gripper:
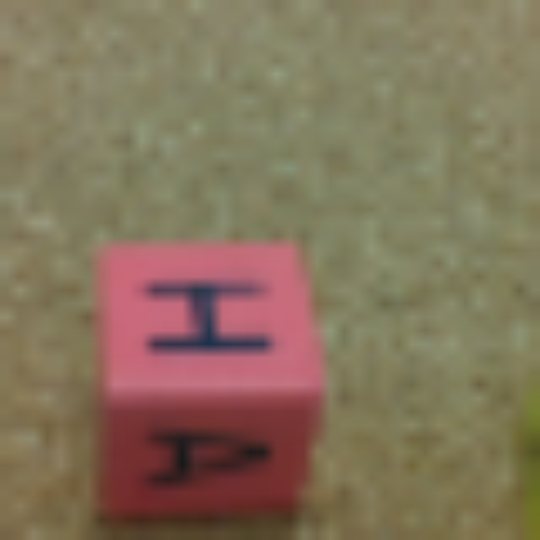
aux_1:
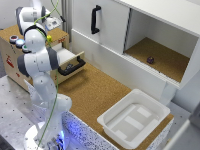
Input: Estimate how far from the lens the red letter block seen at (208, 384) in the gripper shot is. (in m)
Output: Around 0.227 m.
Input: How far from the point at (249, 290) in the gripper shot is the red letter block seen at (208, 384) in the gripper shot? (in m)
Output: 0.021 m
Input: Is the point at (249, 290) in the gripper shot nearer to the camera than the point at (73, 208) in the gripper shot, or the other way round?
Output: The point at (249, 290) in the gripper shot is in front.
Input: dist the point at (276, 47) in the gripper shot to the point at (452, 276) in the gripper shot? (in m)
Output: They're about 0.081 m apart.
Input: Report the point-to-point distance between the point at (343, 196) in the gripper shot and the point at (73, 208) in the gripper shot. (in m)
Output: Close to 0.058 m.
